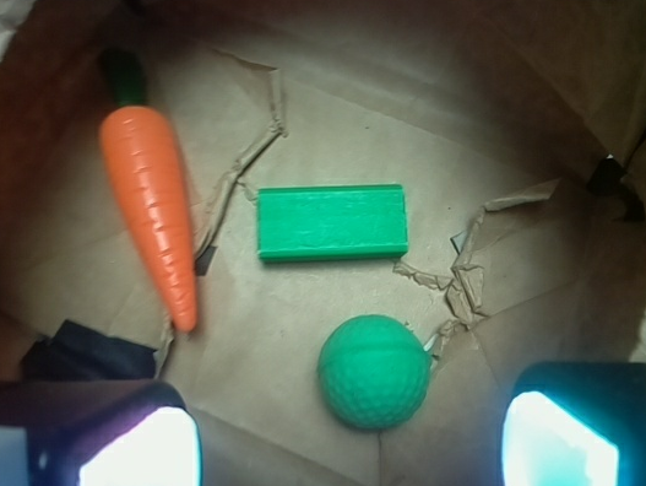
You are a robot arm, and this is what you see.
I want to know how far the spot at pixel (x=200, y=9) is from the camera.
19.5 cm.
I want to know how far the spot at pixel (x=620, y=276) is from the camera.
16.0 cm.
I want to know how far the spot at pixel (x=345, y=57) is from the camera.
19.4 cm.
